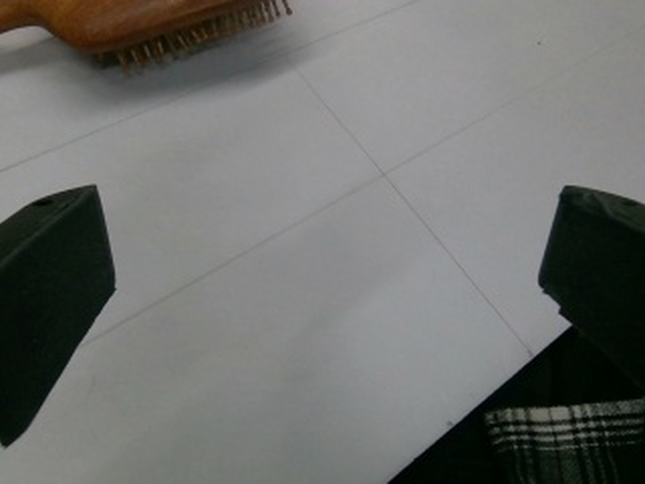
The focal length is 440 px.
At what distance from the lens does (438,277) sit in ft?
0.664

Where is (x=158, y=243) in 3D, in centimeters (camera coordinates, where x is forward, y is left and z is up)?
(18.7, 7.2, 0.0)

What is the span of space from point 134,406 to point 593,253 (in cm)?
15.4

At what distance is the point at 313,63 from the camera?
245mm

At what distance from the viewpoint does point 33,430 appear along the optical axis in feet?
0.488

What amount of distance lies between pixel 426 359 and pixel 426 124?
0.125 m

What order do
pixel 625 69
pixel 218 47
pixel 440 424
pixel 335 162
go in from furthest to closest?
pixel 625 69, pixel 218 47, pixel 335 162, pixel 440 424

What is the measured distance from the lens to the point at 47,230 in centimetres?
6.7

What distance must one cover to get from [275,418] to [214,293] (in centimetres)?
5.6

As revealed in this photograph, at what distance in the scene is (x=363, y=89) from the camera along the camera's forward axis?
0.242m

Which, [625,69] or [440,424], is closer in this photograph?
[440,424]

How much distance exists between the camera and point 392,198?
0.216 m

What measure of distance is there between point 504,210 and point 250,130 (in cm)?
13.4

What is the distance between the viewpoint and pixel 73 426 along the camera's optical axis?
0.498 feet

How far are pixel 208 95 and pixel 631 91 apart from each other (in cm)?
24.9

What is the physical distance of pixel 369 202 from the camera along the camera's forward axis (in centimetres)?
21.3

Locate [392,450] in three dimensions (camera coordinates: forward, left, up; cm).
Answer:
(16.8, -2.6, -8.0)

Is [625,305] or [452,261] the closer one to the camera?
[625,305]

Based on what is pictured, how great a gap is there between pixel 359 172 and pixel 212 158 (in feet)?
0.238

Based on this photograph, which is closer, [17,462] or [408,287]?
[17,462]

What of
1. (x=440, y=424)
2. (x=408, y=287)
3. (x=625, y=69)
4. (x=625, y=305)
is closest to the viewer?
(x=625, y=305)

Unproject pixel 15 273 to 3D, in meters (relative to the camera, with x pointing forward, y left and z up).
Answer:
(0.060, 0.044, -0.005)

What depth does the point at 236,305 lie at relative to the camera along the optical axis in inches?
7.14
